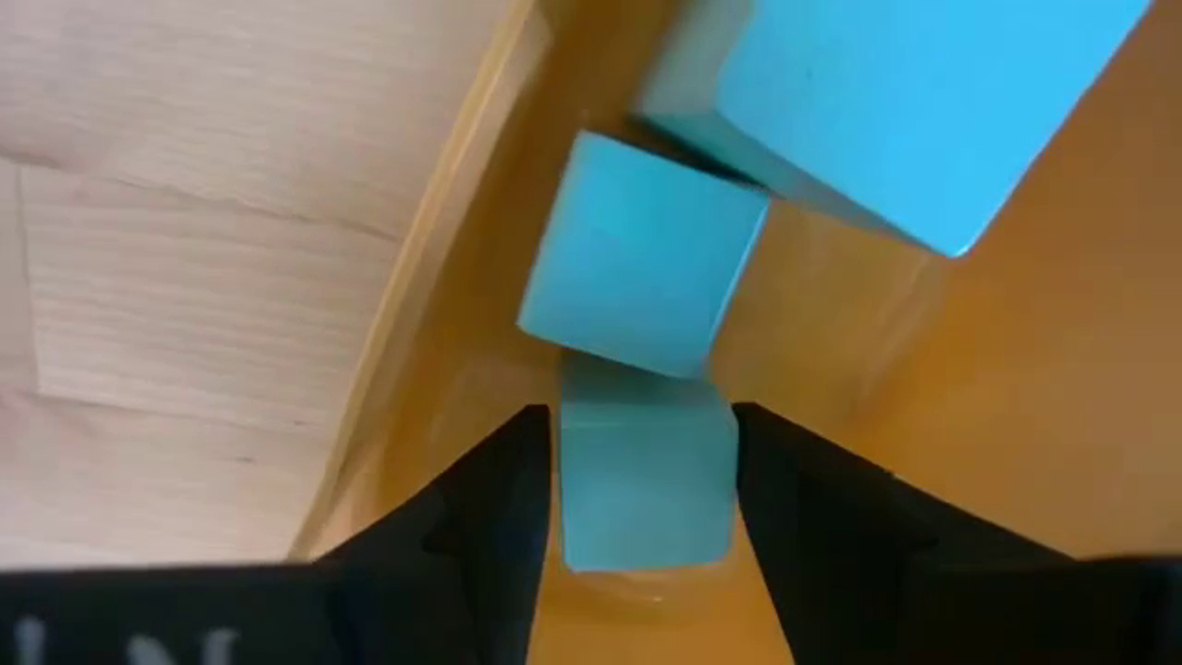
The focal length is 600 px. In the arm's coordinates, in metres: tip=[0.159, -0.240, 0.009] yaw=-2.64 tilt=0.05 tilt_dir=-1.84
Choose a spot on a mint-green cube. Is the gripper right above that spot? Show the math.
Mint-green cube: at (643, 499)
Spot straight below the gripper: (646, 428)
Error right in the picture: about -0.002 m
Error up in the picture: about -0.006 m
Picture right, in the arm's axes = (cos(yaw), sin(yaw)) = (cos(-2.64), sin(-2.64)) = (-0.877, -0.481)
Picture up, in the arm's axes = (-sin(yaw), cos(yaw)) = (0.481, -0.877)
Move = error right * picture right + error up * picture up = -0.002 * (-0.877, -0.481) + (-0.006) * (0.481, -0.877) = (-0.001, 0.006) m
Target = tip + move = (0.159, -0.240) + (-0.001, 0.006) = (0.158, -0.234) m
Length of the move = sqrt((-0.001)^2 + 0.006^2) = 0.006 m
Lined up (within 0.02 m)? 0.006 < 0.02, so yes
